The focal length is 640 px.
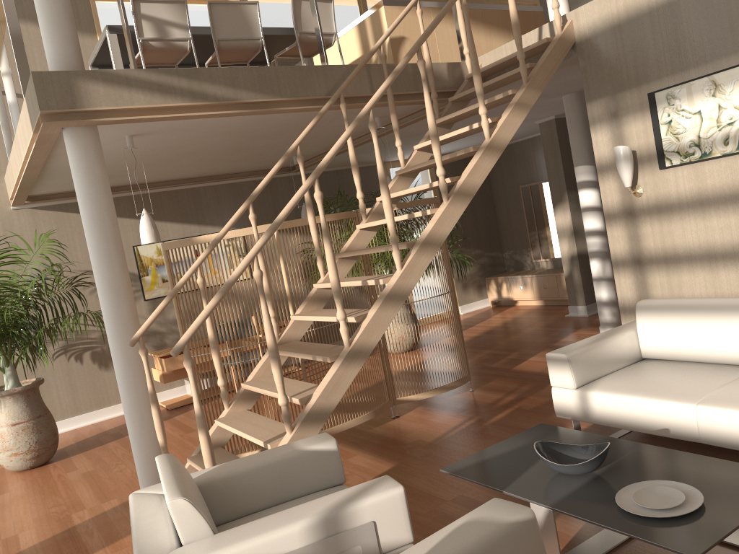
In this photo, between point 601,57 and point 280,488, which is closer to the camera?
point 280,488

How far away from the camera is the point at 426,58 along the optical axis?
4947mm

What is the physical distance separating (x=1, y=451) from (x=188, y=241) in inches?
109

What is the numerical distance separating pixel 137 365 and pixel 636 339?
307 centimetres

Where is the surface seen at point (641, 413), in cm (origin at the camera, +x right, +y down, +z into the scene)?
(138, 70, 325)

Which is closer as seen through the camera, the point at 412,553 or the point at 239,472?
the point at 412,553

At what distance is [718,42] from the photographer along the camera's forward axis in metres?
3.66

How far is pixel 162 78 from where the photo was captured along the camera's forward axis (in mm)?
3989

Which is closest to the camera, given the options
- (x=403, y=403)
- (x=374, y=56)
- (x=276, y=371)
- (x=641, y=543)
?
(x=641, y=543)

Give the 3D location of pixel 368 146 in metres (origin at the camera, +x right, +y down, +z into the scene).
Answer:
(-0.01, -1.45, 7.07)

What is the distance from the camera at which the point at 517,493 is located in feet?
8.57

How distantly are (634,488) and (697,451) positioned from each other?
119 centimetres

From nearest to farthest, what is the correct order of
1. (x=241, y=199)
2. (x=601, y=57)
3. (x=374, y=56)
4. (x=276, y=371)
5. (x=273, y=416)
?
(x=276, y=371) < (x=601, y=57) < (x=273, y=416) < (x=374, y=56) < (x=241, y=199)

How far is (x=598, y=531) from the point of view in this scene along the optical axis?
277 cm

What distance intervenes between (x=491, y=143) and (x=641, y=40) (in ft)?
3.84

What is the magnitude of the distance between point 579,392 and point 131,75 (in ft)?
10.6

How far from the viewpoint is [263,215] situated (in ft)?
26.4

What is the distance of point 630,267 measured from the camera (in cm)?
443

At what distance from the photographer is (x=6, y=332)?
551 cm

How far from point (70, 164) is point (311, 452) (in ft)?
7.83

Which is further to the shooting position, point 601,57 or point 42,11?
point 601,57

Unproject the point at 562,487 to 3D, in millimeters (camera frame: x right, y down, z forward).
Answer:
(778, 851, 2580)

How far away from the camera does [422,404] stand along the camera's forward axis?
523cm
